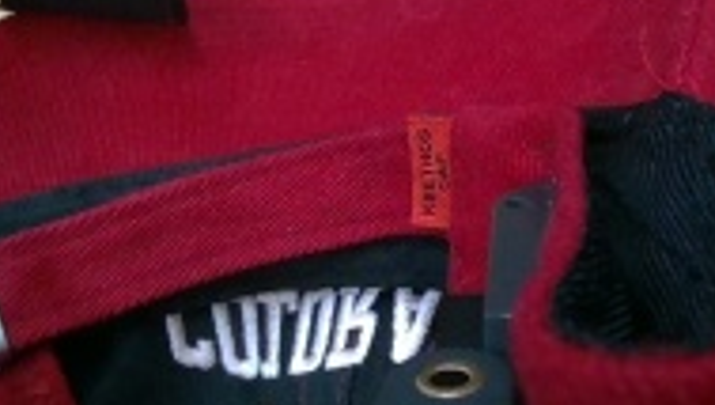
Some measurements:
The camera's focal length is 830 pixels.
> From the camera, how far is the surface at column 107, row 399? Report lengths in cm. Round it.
It's about 18 centimeters away.
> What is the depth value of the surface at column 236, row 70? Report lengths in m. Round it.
Approximately 0.21 meters.
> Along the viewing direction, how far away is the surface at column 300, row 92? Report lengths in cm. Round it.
About 21 centimeters.
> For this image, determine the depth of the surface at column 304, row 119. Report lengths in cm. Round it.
Around 21 centimeters.
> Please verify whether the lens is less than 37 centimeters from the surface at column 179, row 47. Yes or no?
yes
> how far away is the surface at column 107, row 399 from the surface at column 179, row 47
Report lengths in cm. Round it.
It comes to 8 centimeters.
